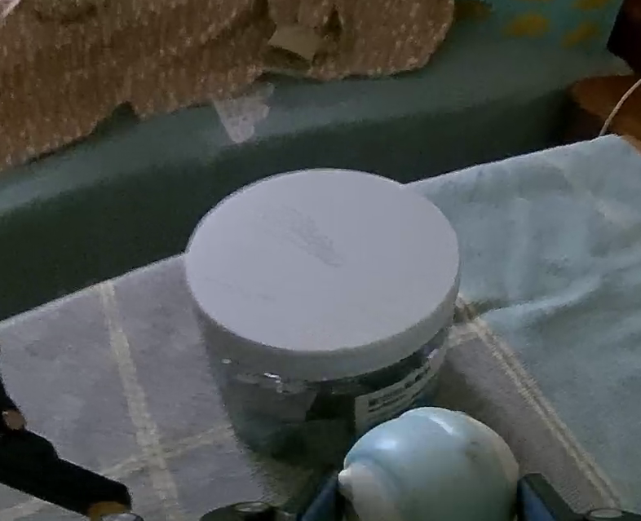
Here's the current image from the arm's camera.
[request] What's the depth of point (x=207, y=42) in this frame? Tell me briefly.
[reply] Point (x=207, y=42) has a depth from the camera of 67.1 cm.
[request] Can you tell how far point (x=192, y=90) is from the camera? Tell me briefly.
[reply] From the lens, point (x=192, y=90) is about 64.3 cm away.
[request] the depth at point (x=143, y=99)? Tell me briefly.
[reply] Seen from the camera, point (x=143, y=99) lies at a depth of 62.6 cm.
